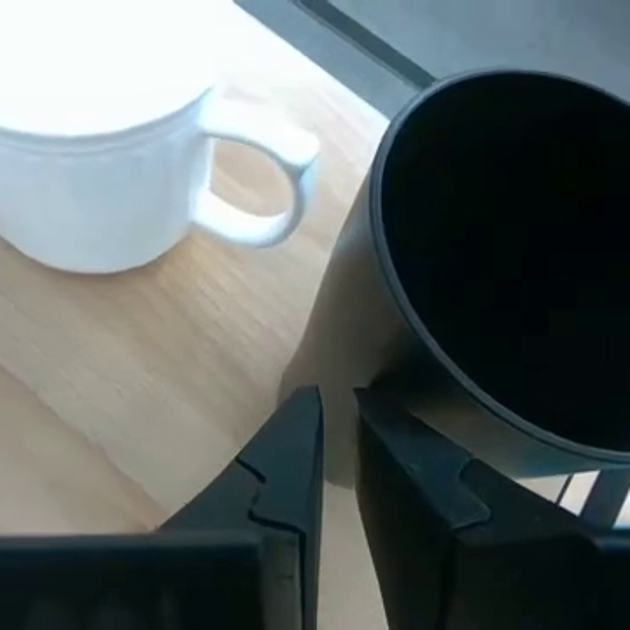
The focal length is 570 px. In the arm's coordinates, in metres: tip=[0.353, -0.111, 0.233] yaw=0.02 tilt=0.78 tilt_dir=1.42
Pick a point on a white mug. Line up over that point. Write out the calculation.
White mug: pixel (77, 137)
Where the gripper would land: (277, 480)
Offset right in the picture ≈ -0.061 m
Offset up in the picture ≈ 0.064 m
Picture right, in the arm's axes = (cos(yaw), sin(yaw)) = (cos(0.02), sin(0.02)) = (1.000, 0.020)
Picture up, in the arm's axes = (-sin(yaw), cos(yaw)) = (-0.020, 1.000)
Move = offset right × picture right + offset up × picture up = -0.061 × (1.000, 0.020) + 0.064 × (-0.020, 1.000) = (-0.062, 0.063) m
Goal = tip + move = (0.353, -0.111) + (-0.062, 0.063) = (0.291, -0.048) m
Length of the move = √((-0.062)² + 0.063²) = 0.088 m
Already lined up (within 0.02 m)? 0.088 ≥ 0.02, so no
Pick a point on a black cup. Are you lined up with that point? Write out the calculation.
Black cup: pixel (545, 305)
Where the gripper would land: (277, 480)
Offset right in the picture ≈ 0.060 m
Offset up in the picture ≈ 0.036 m
Picture right, in the arm's axes = (cos(yaw), sin(yaw)) = (cos(0.02), sin(0.02)) = (1.000, 0.020)
Picture up, in the arm's axes = (-sin(yaw), cos(yaw)) = (-0.020, 1.000)
Move = offset right × picture right + offset up × picture up = 0.060 × (1.000, 0.020) + 0.036 × (-0.020, 1.000) = (0.059, 0.037) m
Goal = tip + move = (0.353, -0.111) + (0.059, 0.037) = (0.412, -0.074) m
Length of the move = √(0.059² + 0.037²) = 0.070 m
Lined up (within 0.02 m)? 0.070 ≥ 0.02, so no
